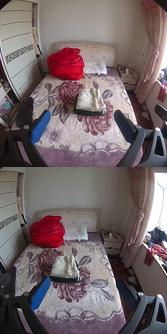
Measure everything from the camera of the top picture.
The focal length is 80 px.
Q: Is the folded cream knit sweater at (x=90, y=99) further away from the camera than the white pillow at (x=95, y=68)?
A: no
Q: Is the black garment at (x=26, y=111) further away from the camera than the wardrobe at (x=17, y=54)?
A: no
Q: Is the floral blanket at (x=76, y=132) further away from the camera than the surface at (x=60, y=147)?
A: yes
